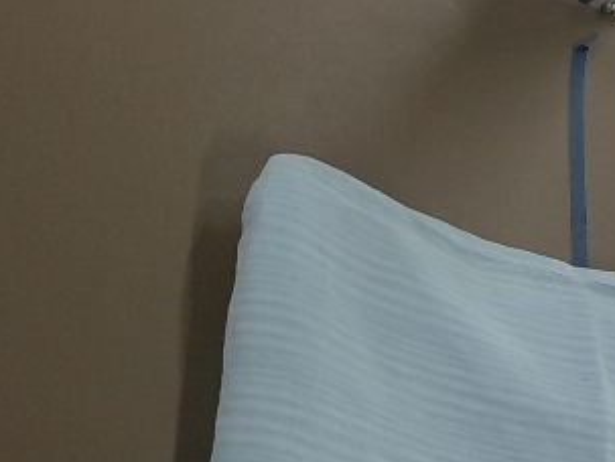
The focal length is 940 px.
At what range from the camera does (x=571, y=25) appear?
51.7cm

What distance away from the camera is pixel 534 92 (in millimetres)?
489

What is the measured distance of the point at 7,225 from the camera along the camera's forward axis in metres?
0.346

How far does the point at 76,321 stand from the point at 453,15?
0.840 ft

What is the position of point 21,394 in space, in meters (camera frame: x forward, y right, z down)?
(0.328, -0.099, 0.056)

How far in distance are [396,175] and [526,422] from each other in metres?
0.124

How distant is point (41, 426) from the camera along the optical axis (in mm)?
327

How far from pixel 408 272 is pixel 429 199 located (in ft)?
0.134

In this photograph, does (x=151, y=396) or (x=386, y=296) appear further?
(x=386, y=296)

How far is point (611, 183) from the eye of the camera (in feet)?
1.608

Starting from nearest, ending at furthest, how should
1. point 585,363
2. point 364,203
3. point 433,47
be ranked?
point 364,203 < point 585,363 < point 433,47

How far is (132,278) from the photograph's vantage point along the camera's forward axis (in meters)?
0.360

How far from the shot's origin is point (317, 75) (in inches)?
17.01

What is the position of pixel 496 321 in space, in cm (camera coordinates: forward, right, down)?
(42.6, 8.5, 4.1)

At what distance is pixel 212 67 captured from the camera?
0.409m

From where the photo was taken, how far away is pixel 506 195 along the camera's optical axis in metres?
0.456

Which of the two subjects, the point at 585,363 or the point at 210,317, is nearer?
the point at 210,317

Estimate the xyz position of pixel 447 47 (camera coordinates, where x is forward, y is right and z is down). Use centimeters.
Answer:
(47.3, 7.1, -9.3)

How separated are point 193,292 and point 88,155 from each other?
2.69 inches

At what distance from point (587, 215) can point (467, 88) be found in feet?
0.291

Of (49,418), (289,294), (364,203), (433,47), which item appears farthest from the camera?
(433,47)

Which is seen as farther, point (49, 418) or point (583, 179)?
point (583, 179)

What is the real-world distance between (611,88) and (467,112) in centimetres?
10.4
